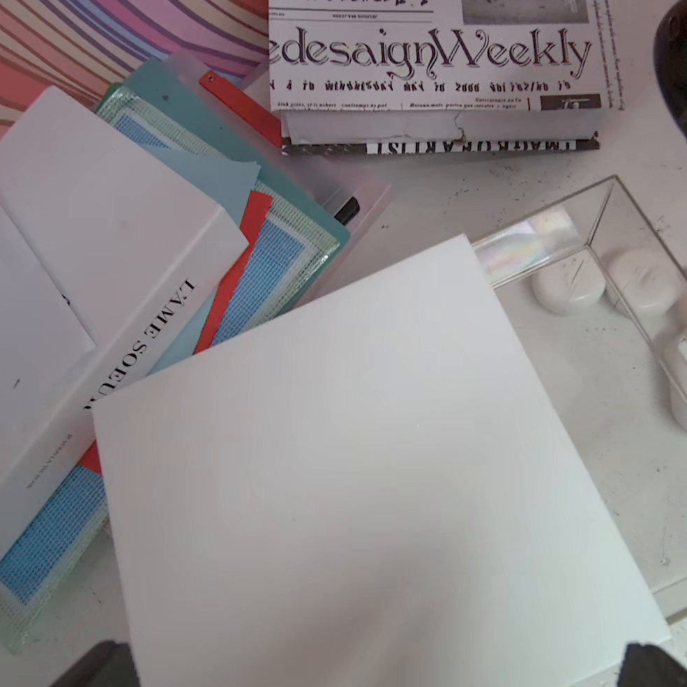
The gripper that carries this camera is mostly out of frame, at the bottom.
* **jaw tips to the newspaper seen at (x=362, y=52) forward along the tool axis:** 335 mm
* **the newspaper horizontal side vs hand:** left
* **up/down move to align with the newspaper (tool frame):** up: 147 mm
